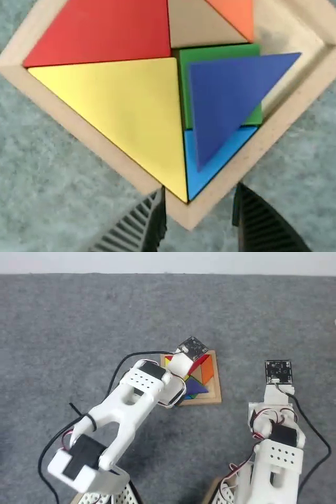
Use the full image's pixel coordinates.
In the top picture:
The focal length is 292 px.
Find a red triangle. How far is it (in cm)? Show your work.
Location: (102, 30)
Endpoints: (44, 32), (168, 24)
Size in the image = sqrt((168 - 44)^2 + (32 - 24)^2) = 124 px
True size ≈ 5.1 cm
Distance = focal length * true size / size in the image = 292 * 5.1 / 124 = 12.0 cm
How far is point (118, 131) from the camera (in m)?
0.129
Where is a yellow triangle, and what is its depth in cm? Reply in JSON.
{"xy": [118, 107], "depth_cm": 12.6}
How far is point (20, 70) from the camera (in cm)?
12.3
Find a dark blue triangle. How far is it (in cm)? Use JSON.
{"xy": [228, 94], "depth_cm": 11.9}
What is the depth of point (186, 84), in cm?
12.2
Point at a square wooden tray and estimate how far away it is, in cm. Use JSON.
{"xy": [289, 111], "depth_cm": 12.5}
